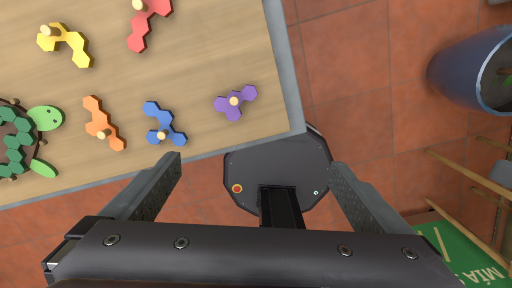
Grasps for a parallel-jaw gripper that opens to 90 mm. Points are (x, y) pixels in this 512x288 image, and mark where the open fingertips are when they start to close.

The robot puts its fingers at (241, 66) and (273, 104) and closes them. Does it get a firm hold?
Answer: No

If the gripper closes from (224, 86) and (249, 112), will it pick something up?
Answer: Yes

